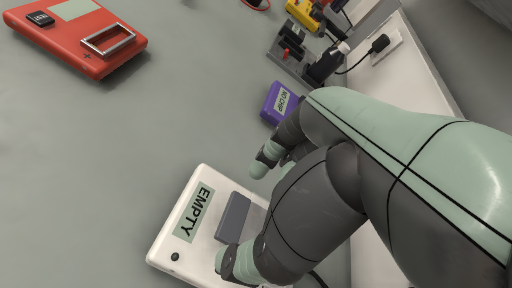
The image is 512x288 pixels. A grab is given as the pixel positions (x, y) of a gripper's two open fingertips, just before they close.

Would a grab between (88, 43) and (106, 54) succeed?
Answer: No

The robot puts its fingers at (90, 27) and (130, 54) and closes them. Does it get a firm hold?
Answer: Yes

